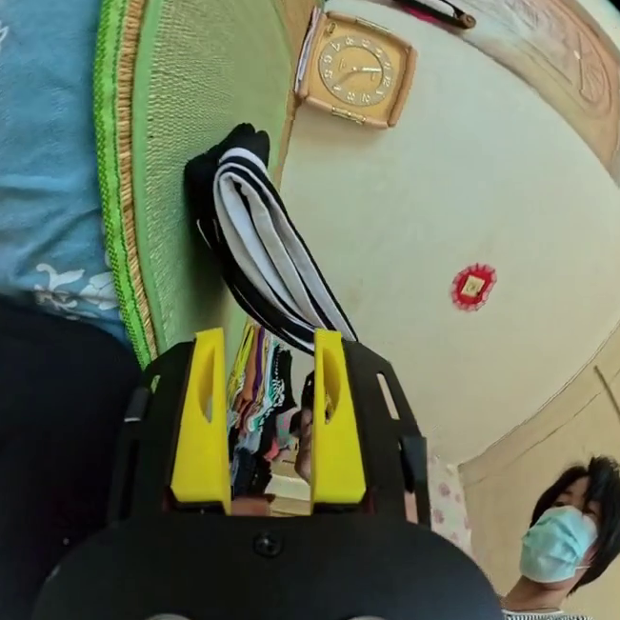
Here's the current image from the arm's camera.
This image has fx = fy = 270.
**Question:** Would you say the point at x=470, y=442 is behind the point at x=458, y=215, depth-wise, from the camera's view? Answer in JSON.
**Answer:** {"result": true}

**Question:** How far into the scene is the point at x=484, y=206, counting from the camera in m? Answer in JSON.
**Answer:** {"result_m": 1.21}

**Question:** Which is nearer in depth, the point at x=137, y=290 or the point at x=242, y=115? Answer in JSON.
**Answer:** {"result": "point at x=137, y=290"}

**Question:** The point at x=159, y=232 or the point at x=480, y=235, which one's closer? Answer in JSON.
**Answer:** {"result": "point at x=159, y=232"}

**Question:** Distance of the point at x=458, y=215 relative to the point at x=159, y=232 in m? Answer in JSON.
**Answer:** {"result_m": 1.45}

